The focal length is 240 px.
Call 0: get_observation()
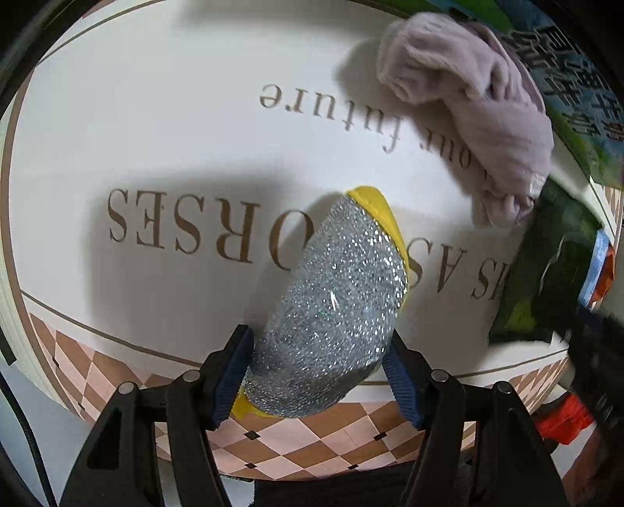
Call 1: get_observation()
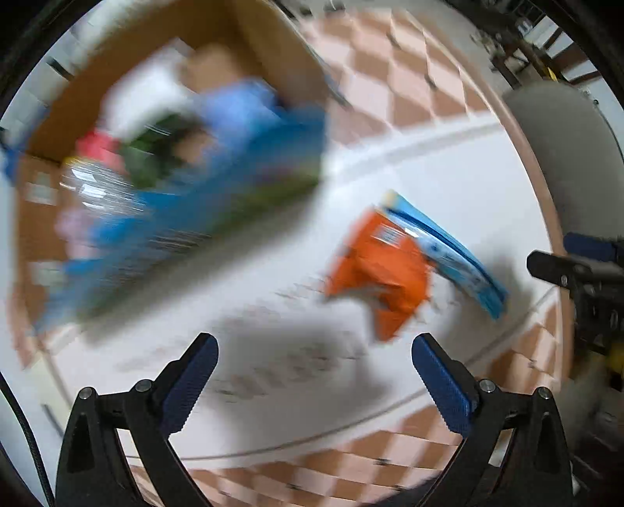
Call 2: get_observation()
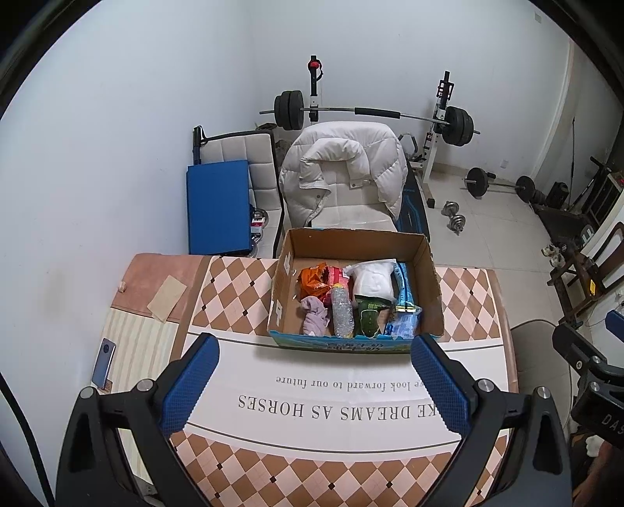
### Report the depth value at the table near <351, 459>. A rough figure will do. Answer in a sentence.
That's 34 centimetres.

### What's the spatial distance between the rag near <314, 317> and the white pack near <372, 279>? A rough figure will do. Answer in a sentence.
It's about 14 centimetres.

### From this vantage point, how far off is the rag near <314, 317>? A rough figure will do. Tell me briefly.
Depth: 47 centimetres.

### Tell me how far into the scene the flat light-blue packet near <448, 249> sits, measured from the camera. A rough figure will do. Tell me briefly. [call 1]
Estimated at 17 centimetres.

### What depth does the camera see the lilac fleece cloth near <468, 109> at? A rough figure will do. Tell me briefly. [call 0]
6 centimetres from the camera.

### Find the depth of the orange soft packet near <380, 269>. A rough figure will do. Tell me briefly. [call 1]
Maybe 16 centimetres.

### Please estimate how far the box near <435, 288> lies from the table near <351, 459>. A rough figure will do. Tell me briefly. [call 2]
Looks like 38 centimetres.

